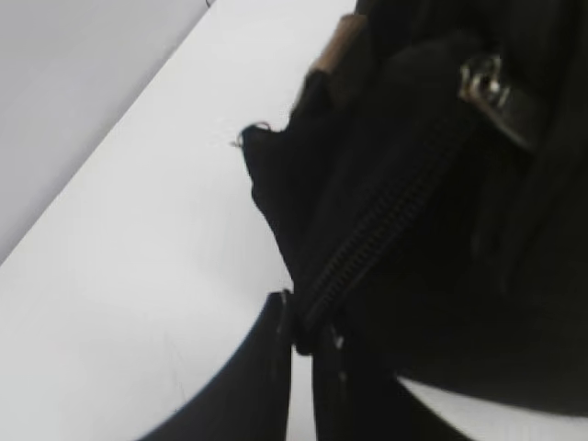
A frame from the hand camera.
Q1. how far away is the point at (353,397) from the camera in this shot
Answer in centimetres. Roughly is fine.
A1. Estimated at 7 centimetres.

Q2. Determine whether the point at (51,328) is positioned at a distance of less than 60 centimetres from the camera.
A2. yes

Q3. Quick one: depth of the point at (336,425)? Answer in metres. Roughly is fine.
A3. The depth is 0.07 metres.

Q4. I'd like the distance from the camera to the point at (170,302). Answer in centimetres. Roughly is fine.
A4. About 29 centimetres.

